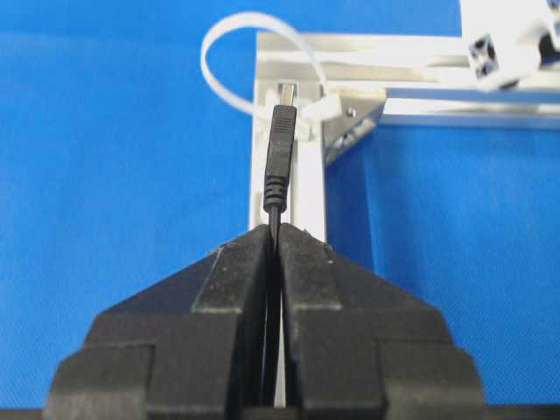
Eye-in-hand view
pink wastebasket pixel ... Not in view
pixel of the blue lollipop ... Not in frame
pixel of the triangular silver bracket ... <353, 128>
